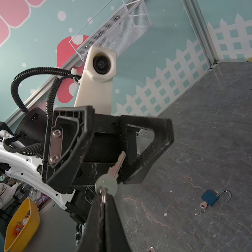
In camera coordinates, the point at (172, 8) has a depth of 65.6 centimeters.
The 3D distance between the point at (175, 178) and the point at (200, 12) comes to 65.2 centimeters.
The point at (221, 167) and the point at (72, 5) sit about 69.2 centimeters from each other.
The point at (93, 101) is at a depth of 16.3 centimeters.
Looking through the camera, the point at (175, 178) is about 46.5 centimeters away.
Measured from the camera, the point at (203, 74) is 74.4 centimeters away.
